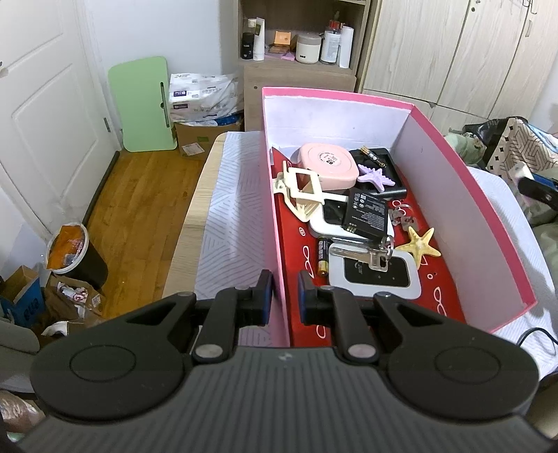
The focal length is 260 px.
Prompt: Let me know the depth of the point at (86,320). (Unit: centimetres)
Response: 70.3

Prompt: distance camera the point at (317,342)
(Unit: centimetres)
Response: 17.8

Prompt: Estimate, in the real 3D scene, the distance from the pink box at (485,216) to the point at (86,320). (Unit: centimetres)
Response: 112.9

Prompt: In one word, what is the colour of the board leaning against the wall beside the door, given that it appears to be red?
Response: Green

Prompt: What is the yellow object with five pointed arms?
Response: A starfish

Prompt: Which is closer to the camera if you compare the pink box at (485,216) and the point at (349,28)?
Response: pink box at (485,216)

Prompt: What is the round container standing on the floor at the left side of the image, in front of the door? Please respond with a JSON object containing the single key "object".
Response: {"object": "trash bin"}

